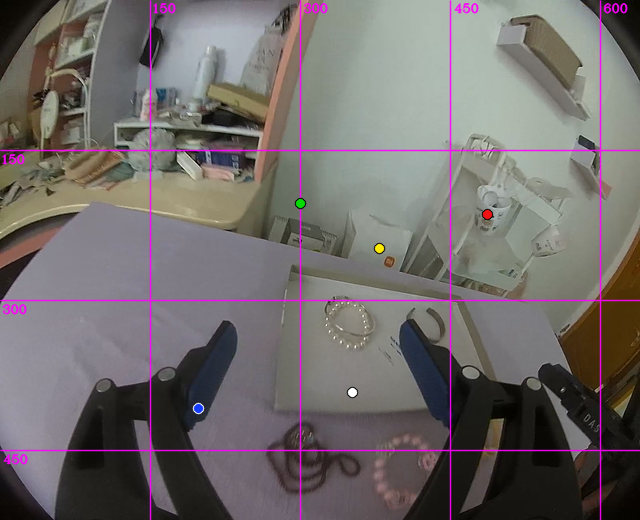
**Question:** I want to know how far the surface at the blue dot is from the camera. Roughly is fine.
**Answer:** 6 cm.

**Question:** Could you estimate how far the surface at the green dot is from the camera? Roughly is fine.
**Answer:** 86 cm.

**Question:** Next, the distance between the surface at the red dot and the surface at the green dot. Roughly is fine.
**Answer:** 61 cm.

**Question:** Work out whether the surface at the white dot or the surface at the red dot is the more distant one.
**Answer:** The surface at the red dot.

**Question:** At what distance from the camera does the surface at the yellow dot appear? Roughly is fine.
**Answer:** 86 cm.

